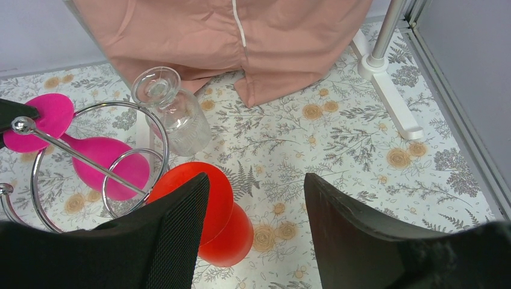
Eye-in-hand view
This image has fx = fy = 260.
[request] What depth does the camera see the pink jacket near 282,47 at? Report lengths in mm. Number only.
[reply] 475
